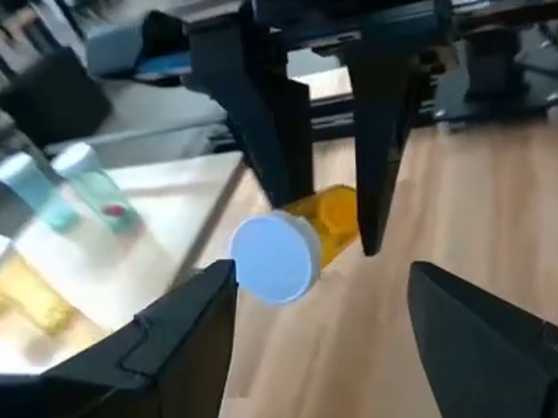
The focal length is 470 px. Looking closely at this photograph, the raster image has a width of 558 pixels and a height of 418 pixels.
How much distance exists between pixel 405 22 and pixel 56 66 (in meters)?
3.412

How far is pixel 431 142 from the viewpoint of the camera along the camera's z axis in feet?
1.645

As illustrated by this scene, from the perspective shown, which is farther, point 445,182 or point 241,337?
point 445,182

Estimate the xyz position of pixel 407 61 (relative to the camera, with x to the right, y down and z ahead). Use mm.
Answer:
(41, -47, 148)

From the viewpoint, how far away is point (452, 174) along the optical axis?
45.4cm

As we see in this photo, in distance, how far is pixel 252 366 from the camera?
386 mm

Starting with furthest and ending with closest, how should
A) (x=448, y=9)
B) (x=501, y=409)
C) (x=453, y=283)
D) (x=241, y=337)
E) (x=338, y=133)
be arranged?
(x=338, y=133)
(x=241, y=337)
(x=448, y=9)
(x=453, y=283)
(x=501, y=409)

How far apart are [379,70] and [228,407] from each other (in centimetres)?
30.2

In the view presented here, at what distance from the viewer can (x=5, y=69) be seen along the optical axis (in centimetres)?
376.5

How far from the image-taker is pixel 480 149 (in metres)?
0.463

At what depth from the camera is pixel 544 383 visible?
0.199 ft

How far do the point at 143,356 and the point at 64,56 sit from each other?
3556 mm

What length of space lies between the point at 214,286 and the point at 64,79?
346.7 cm

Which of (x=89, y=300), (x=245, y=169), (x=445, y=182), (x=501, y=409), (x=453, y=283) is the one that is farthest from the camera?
(x=445, y=182)

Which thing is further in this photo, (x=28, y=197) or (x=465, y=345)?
(x=28, y=197)

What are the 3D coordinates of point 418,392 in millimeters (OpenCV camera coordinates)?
(94, 123, 316)

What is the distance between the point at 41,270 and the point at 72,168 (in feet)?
0.278

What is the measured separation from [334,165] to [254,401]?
0.914ft

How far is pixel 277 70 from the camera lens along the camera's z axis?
169 millimetres

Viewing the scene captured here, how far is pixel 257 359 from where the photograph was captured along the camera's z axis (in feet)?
1.280

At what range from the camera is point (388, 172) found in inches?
6.27

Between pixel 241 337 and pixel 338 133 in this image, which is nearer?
pixel 241 337

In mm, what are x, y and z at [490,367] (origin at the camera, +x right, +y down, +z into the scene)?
(33, 25, 73)
